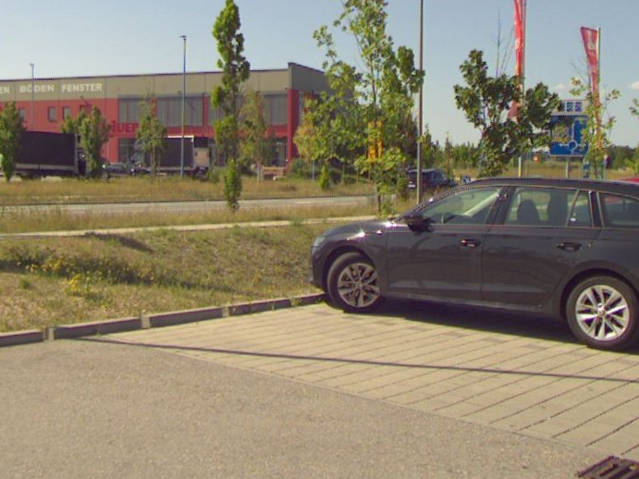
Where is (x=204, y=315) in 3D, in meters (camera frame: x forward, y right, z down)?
(9.18, -1.15, 0.73)

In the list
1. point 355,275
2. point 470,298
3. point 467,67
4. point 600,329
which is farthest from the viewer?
point 467,67

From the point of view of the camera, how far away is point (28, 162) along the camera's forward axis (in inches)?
2291

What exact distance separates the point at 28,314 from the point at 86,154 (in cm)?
5284

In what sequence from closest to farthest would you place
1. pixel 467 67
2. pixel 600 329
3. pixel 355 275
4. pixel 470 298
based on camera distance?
1. pixel 600 329
2. pixel 470 298
3. pixel 355 275
4. pixel 467 67

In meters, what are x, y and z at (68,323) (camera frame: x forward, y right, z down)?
(7.97, -2.21, 0.71)

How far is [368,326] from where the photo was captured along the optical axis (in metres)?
8.96

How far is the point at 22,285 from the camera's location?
34.9 feet

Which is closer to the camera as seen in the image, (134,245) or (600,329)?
(600,329)

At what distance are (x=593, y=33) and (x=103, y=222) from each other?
18.3 meters

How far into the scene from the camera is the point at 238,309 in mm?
9608

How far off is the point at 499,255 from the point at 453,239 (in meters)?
0.51

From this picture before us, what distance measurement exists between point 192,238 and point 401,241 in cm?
1032

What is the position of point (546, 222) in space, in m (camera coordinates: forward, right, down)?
(8.75, 2.08, -0.16)

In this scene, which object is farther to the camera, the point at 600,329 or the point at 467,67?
the point at 467,67

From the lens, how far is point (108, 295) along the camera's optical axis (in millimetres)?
10006

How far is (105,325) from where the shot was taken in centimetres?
819

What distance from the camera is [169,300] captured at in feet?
33.1

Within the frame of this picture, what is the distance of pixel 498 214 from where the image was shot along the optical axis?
9048mm

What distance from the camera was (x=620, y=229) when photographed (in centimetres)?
838

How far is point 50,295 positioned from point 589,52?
895 inches

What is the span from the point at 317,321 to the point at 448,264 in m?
1.38

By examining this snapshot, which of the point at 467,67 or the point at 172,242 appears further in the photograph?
the point at 467,67
